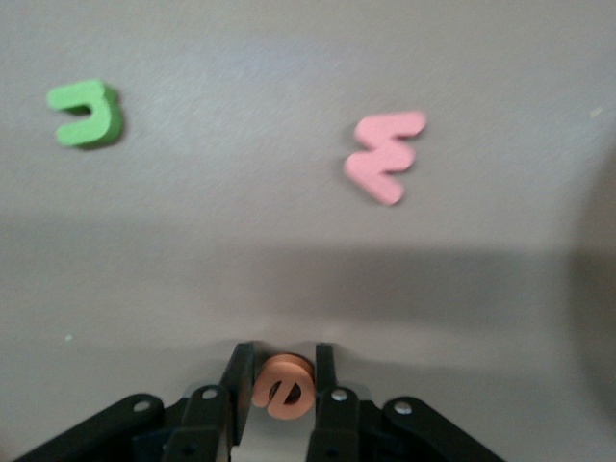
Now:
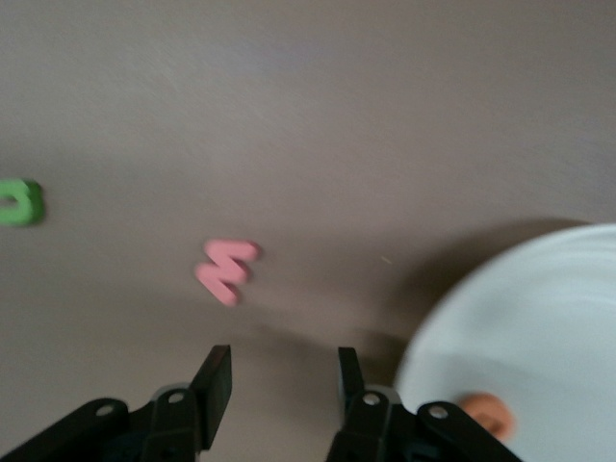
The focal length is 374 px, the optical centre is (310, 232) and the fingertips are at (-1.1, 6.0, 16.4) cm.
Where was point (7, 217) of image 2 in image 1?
[81, 134]
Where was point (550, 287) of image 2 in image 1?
out of view
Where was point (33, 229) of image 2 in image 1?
[109, 149]
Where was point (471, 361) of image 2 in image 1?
out of view
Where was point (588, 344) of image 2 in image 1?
out of view
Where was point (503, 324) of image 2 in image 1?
out of view
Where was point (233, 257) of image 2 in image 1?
[398, 135]
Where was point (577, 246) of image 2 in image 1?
out of view
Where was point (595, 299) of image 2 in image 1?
out of view
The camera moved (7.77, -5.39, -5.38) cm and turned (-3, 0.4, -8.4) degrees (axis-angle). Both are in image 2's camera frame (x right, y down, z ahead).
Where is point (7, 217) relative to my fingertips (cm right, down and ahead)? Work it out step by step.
In image 1: (81, 134)
Lens distortion: small
Corrected for the turn = (81, 134) rotated by (3, -0.4, 8.4) degrees = (92, 79)
Disparity in y = 79 - 217 = -138 px
Pixels from centre = 79 - 232 = -153 px
Depth = (focal length * move down - pixels from centre * move ahead) / disparity = (374 * (-5.39) - (-153) * (-5.38)) / (-138) = (-2015.86 - 823.14) / (-138) = -2839 / (-138) = 20.6 cm
Right of the camera ≈ -16.9 cm
Down from the camera ≈ -0.9 cm
From the fingertips = (right, down, depth) - fingertips = (-16.9, -0.9, 20.6) - (-1.1, 6.0, 16.4) = (-15.8, -6.9, 4.2) cm
Between the fingers? no
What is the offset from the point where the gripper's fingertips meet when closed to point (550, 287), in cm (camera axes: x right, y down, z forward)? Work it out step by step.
In image 1: out of view, so can't triangulate
Depth by eye ≈ 18.3 cm
Right of the camera ≈ 11.9 cm
Down from the camera ≈ 2.7 cm
From the fingertips = (right, down, depth) - fingertips = (11.9, 2.7, 18.3) - (-1.1, 6.0, 16.4) = (13.0, -3.3, 1.9) cm
Between the fingers? no
